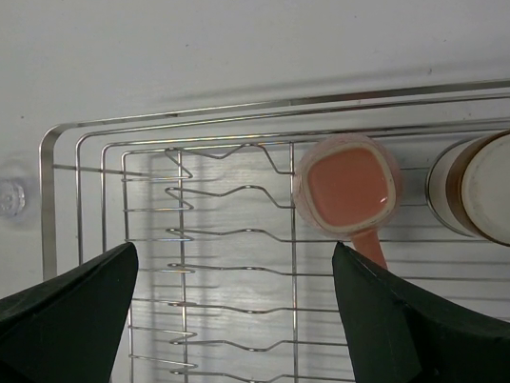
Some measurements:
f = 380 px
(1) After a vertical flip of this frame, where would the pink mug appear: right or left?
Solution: right
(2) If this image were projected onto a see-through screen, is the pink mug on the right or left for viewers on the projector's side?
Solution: right
